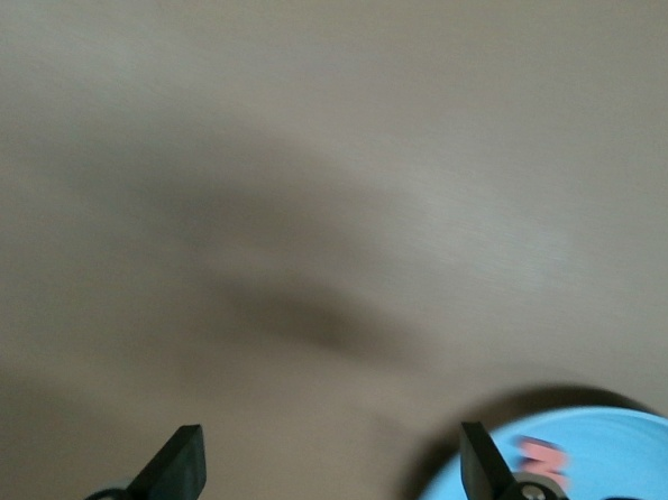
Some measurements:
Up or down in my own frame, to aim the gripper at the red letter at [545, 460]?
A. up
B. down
B

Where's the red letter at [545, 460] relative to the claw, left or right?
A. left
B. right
B

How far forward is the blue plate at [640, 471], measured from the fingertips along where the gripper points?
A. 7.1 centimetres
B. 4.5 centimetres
A

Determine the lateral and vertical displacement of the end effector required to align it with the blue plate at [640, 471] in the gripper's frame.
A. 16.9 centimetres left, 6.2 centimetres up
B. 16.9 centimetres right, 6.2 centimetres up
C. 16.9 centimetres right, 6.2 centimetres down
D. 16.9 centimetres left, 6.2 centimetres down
C

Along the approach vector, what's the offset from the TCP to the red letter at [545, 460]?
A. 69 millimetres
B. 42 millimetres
A

